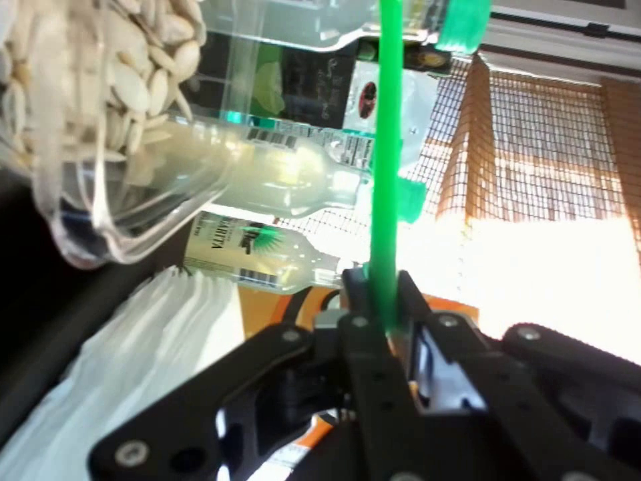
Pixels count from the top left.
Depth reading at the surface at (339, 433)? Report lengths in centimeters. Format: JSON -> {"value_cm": 9.2}
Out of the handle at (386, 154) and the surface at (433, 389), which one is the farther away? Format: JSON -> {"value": "handle at (386, 154)"}
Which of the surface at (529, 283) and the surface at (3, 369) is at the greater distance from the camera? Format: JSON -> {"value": "surface at (529, 283)"}
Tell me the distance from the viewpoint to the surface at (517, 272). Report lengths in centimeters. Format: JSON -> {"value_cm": 174.0}
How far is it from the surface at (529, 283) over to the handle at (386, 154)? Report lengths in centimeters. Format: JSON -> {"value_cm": 172.3}
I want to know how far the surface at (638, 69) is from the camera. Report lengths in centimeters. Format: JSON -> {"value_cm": 236.0}
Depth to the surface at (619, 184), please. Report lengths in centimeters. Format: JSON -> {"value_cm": 202.5}
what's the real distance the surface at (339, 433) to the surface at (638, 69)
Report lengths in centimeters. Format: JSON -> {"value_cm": 281.6}
